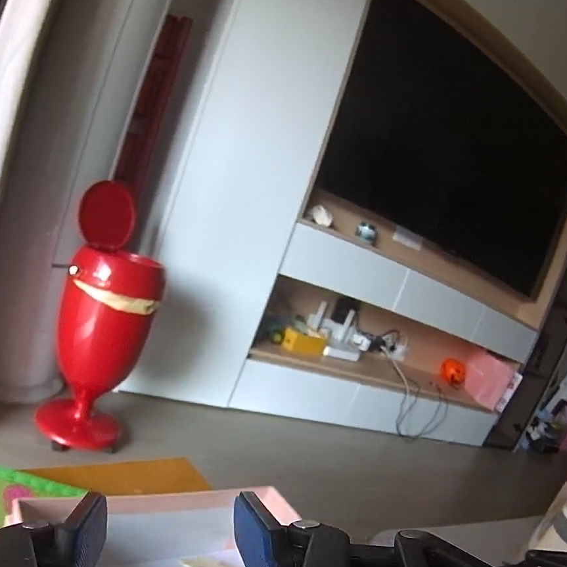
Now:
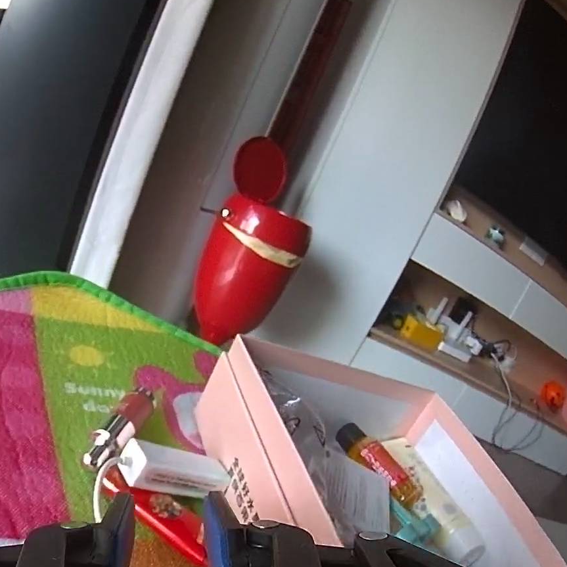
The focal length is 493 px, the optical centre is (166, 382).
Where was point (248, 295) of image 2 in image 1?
[110, 349]
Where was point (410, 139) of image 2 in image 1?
[262, 153]
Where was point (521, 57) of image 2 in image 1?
[373, 48]
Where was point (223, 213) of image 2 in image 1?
[72, 271]
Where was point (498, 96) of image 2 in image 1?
[352, 92]
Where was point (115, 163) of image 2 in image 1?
out of view
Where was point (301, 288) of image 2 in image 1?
[169, 326]
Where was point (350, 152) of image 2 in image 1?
[201, 177]
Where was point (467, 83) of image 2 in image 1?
[317, 85]
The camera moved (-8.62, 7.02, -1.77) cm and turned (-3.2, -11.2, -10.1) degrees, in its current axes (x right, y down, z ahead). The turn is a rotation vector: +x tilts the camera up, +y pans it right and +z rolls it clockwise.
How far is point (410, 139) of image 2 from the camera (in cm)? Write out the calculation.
In image 1: (262, 153)
Lens distortion: too large to triangulate
Estimated depth ≈ 133.7 cm
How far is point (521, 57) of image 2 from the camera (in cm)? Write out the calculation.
In image 1: (373, 48)
Lens distortion: too large to triangulate
Estimated depth ≈ 112.3 cm
